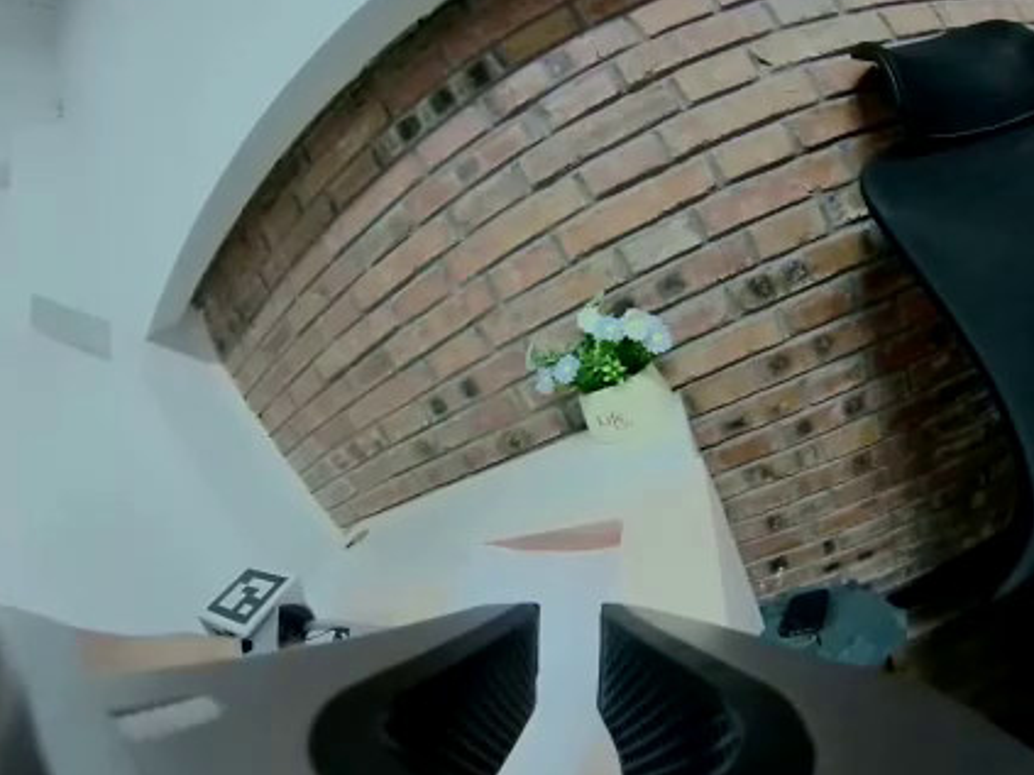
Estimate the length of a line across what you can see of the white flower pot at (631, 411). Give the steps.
True size ≈ 12.0 cm
Edges: (587, 427), (670, 393)
Apparent size = √((670 - 587)² + (427 - 393)²) = 90 px
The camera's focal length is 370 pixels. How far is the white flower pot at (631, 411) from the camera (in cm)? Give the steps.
Distance from the camera = focal length × true size / apparent size = 370 × 12.0 / 90 = 49.3 cm
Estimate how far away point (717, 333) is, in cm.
50.7
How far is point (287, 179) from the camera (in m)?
0.50
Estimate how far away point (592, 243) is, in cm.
48.6
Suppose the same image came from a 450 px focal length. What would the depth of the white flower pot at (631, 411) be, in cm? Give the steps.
Distance from the camera = focal length × true size / apparent size = 450 × 12.0 / 90 = 60.0 cm
